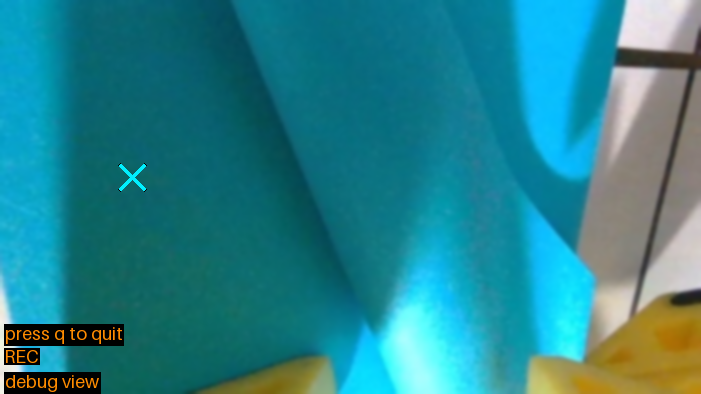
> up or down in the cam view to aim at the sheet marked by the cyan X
up
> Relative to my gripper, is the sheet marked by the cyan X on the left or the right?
left
